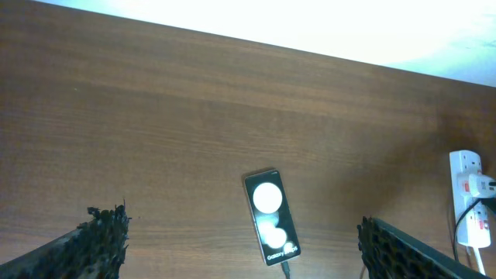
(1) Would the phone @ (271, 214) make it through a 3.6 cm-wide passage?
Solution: No
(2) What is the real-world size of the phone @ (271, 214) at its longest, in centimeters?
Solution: 16.5
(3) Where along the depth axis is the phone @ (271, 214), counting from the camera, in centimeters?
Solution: 47.1
